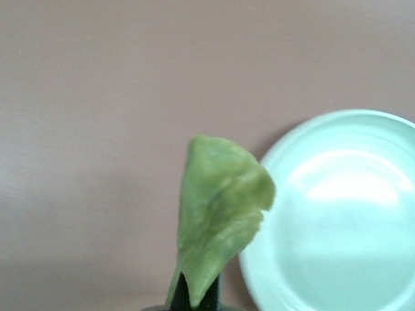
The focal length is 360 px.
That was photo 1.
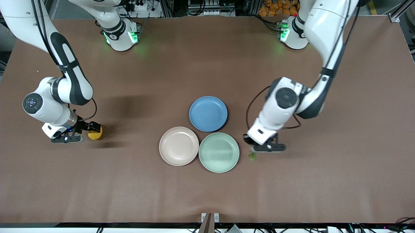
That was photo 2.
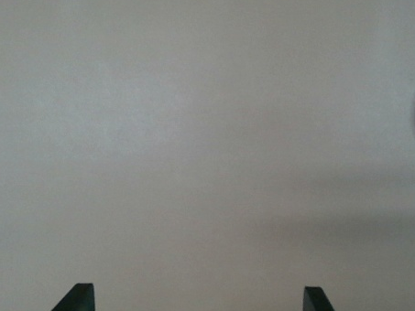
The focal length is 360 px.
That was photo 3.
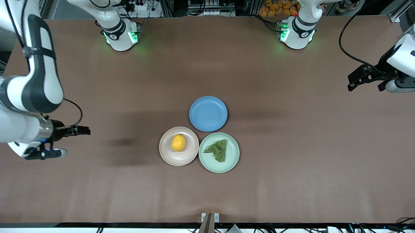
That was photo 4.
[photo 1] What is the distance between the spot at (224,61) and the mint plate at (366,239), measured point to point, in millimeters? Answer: 187 millimeters
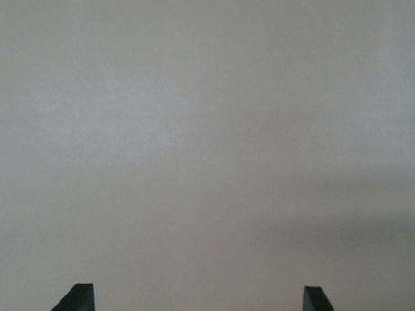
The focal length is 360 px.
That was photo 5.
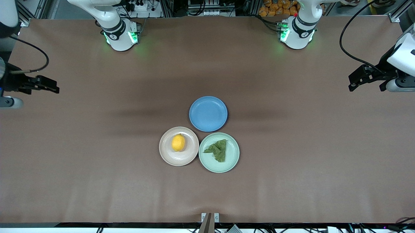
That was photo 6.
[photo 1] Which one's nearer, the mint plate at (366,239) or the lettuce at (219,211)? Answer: the lettuce
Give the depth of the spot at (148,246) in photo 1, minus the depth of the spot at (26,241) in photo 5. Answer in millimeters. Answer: -351 millimeters
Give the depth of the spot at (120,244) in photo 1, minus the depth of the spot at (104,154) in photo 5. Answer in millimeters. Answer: -340 millimeters
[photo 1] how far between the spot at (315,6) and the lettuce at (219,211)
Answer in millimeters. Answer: 243 millimeters
